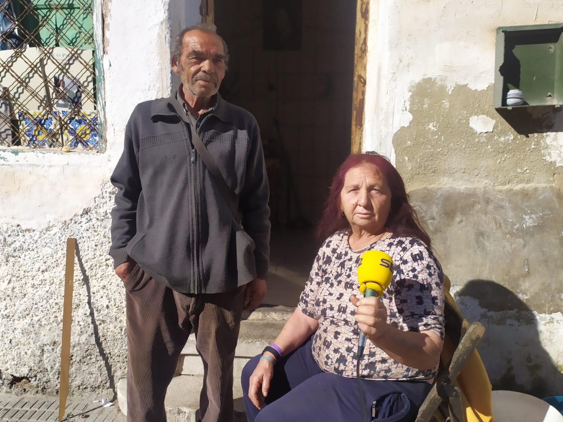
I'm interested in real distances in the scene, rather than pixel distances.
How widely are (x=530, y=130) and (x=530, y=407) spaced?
1378mm

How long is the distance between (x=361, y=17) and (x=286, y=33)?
12.5 feet

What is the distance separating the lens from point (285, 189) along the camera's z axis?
6.71 metres

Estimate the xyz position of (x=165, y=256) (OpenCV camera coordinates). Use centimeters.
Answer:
(-48, 19, 211)

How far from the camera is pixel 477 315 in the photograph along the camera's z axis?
288 cm

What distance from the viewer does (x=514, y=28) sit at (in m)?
2.58

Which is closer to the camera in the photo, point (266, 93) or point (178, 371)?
point (178, 371)

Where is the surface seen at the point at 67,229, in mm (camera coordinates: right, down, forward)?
(-1228, 107, 2934)

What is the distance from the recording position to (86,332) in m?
3.00

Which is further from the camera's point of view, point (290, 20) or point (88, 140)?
point (290, 20)

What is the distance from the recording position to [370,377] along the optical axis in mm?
1757

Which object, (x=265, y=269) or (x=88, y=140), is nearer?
(x=265, y=269)

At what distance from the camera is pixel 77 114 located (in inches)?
122

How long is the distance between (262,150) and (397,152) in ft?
2.84

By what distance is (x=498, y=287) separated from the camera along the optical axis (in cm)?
284

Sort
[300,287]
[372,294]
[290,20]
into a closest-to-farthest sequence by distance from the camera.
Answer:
[372,294] → [300,287] → [290,20]

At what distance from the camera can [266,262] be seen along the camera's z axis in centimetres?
234

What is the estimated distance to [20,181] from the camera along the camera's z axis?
2935 mm

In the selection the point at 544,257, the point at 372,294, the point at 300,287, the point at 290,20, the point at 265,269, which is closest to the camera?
the point at 372,294

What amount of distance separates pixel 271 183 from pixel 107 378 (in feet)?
11.8

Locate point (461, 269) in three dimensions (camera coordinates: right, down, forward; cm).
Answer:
(99, 32, 284)

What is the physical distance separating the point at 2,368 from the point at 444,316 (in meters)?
2.61

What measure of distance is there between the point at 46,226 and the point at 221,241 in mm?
1361
